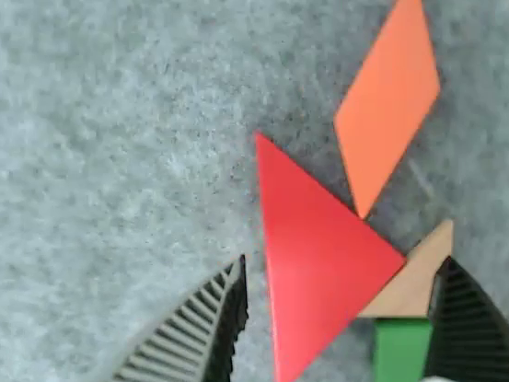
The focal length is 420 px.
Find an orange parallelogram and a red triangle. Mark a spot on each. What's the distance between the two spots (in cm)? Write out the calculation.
Orange parallelogram: at (389, 101), depth: about 13.7 cm
Red triangle: at (312, 283), depth: about 14.6 cm
Difference across the image: about 6.6 cm
Depth difference = 14.6 - 13.7 = 0.9 cm
Distance = sqrt(difference across the image^2 + depth difference^2) = sqrt(6.6^2 + 0.9^2) = 6.7 cm
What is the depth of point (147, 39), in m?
0.136
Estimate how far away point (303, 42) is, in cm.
13.7
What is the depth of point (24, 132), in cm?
14.5
